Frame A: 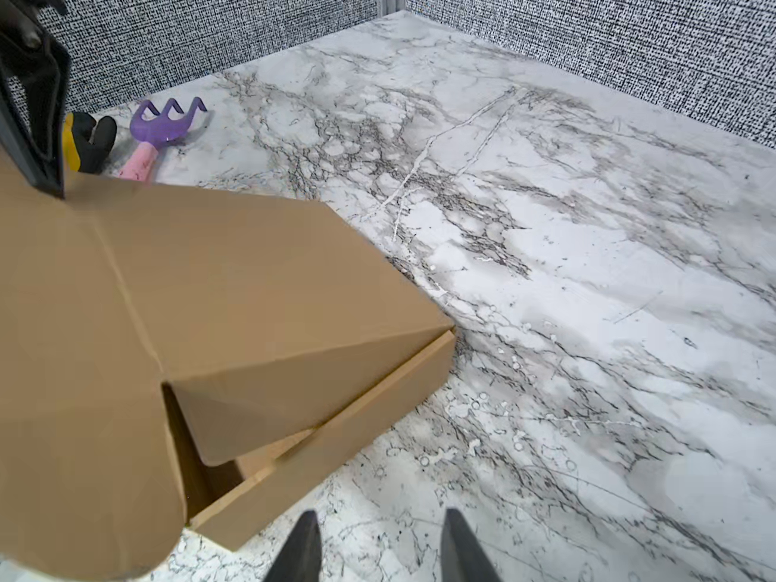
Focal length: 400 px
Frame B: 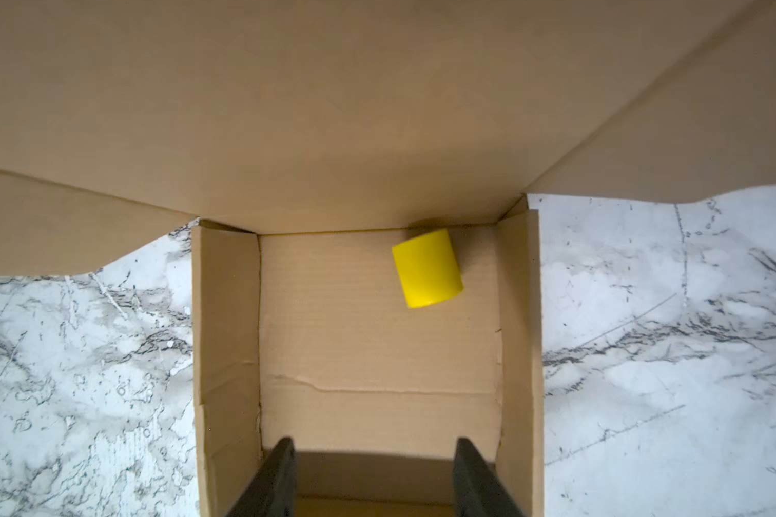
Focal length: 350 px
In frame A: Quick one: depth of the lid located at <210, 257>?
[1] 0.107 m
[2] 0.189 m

[2]

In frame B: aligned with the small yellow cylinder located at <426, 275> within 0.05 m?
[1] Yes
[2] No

[1]

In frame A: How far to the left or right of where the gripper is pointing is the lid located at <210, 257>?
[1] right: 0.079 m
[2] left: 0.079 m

[2]

